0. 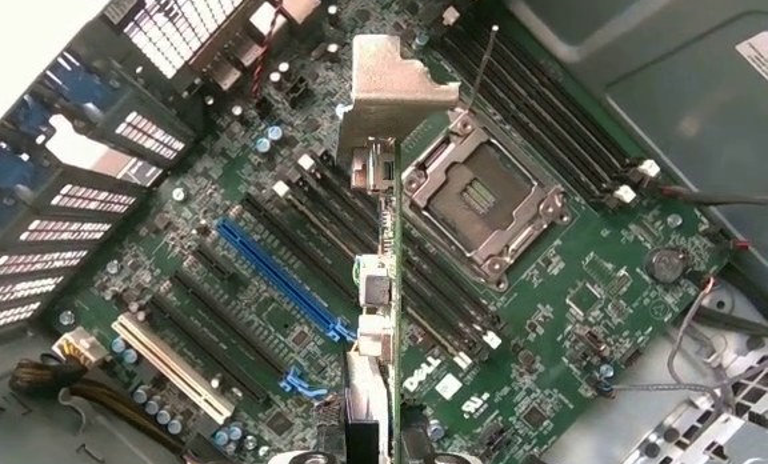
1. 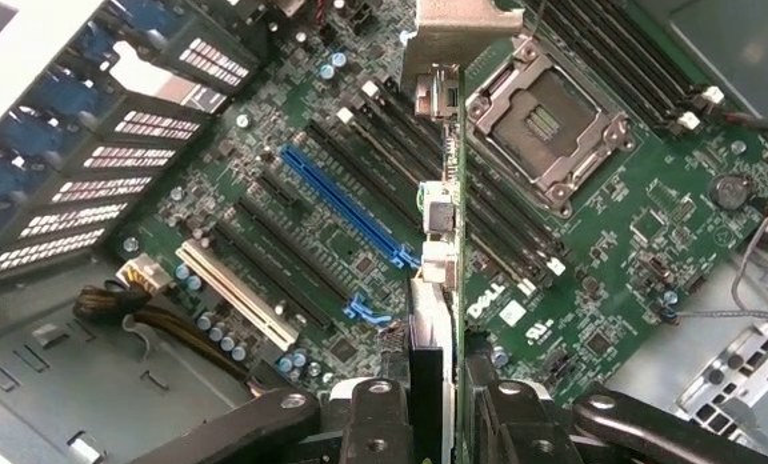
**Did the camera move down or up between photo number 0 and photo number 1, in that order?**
down

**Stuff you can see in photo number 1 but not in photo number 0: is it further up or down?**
down

